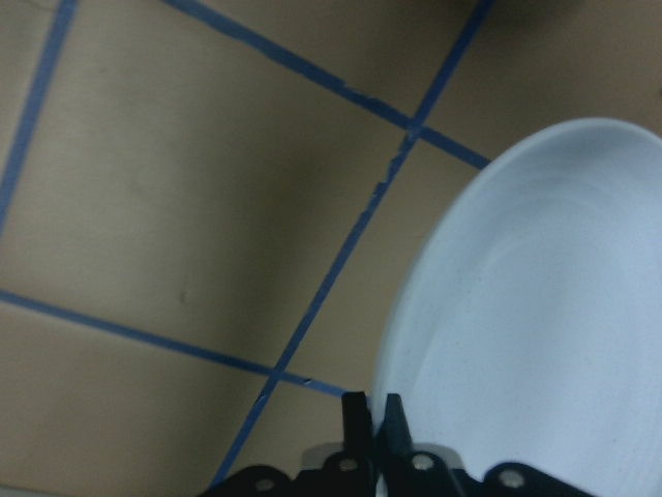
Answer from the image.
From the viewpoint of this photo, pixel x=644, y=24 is 34.5 centimetres away.
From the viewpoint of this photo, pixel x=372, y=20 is 30.5 centimetres away.
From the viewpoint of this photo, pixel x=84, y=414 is 37.3 centimetres away.
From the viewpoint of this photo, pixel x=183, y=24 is 28.4 centimetres away.
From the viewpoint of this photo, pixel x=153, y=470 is 40.8 centimetres away.
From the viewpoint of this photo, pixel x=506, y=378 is 20.1 centimetres away.
